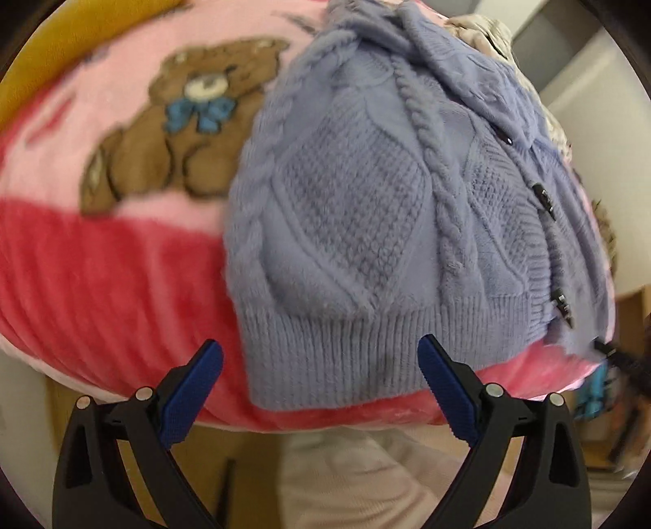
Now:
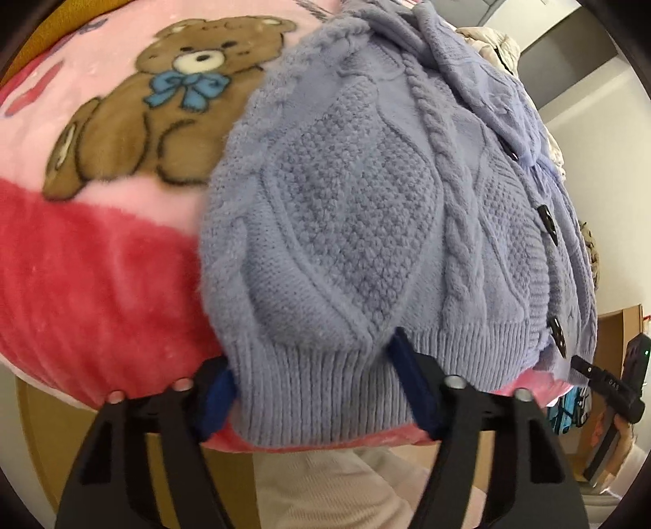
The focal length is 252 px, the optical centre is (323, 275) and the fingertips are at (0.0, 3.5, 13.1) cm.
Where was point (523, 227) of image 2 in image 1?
[517, 206]
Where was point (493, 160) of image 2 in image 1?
[484, 147]
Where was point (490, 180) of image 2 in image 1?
[478, 165]
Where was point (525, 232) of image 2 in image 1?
[519, 211]
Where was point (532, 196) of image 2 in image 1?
[528, 177]
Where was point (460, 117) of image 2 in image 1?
[447, 111]
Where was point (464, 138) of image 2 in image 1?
[453, 129]
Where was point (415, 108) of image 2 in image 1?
[403, 108]
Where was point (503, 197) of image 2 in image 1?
[493, 180]
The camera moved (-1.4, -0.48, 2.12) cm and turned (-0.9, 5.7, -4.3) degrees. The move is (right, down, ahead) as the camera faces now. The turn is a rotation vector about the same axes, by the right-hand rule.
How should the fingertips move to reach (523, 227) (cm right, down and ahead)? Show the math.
Same point in image 1: (517, 206)
Lens distortion: too large to triangulate
Estimated depth: about 13.7 cm
Right of the camera: about 14.5 cm
Down from the camera: about -3.5 cm
Offset = (right, down, depth) - fingertips = (14.5, -3.5, 13.7) - (0.0, 3.5, 13.1) = (14.5, -7.0, 0.6) cm
If I closed now, would that point be between the fingertips? no
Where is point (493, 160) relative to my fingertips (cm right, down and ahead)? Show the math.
Same point in image 1: (484, 147)
Lens distortion: too large to triangulate
Estimated depth: about 15.1 cm
Right of the camera: about 13.5 cm
Down from the camera: about -9.1 cm
Offset = (right, down, depth) - fingertips = (13.5, -9.1, 15.1) - (0.0, 3.5, 13.1) = (13.5, -12.6, 2.0) cm
If I closed now, would that point be between the fingertips? no
